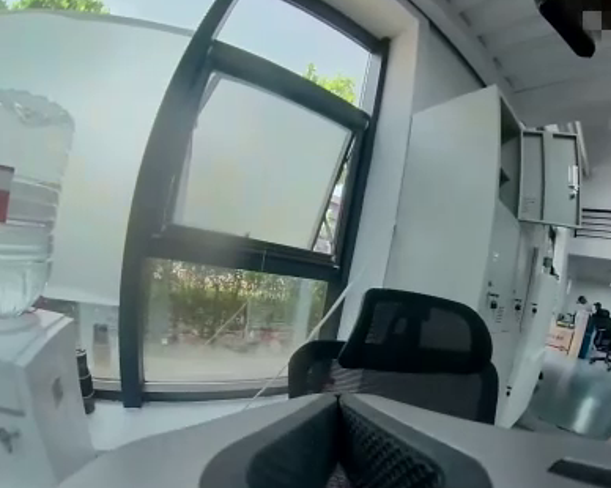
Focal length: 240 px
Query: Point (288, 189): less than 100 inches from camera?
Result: yes
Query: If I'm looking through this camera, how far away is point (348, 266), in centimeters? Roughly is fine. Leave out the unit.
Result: 127
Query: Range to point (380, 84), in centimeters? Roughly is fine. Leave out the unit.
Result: 135
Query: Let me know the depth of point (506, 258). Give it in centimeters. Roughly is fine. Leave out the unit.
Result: 70
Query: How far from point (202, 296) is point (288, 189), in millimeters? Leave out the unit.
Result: 717
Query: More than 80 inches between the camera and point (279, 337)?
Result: no
